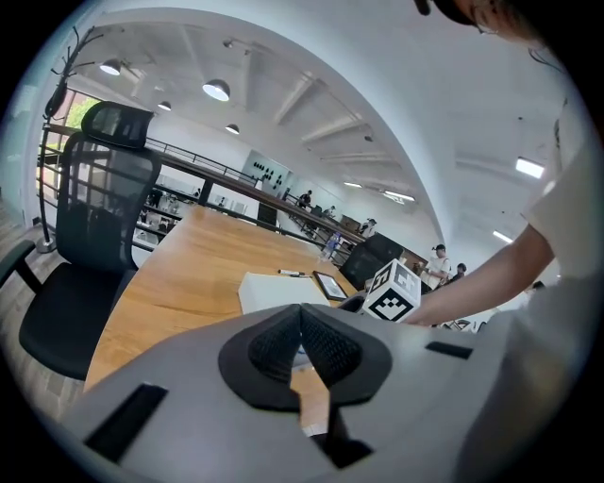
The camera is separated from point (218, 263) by 46 cm.
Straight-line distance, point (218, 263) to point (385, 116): 184 cm.
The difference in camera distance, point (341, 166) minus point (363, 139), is 237 cm.
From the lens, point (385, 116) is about 104 cm away.
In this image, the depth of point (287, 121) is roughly 488 cm.
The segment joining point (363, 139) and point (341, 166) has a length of 238 cm.
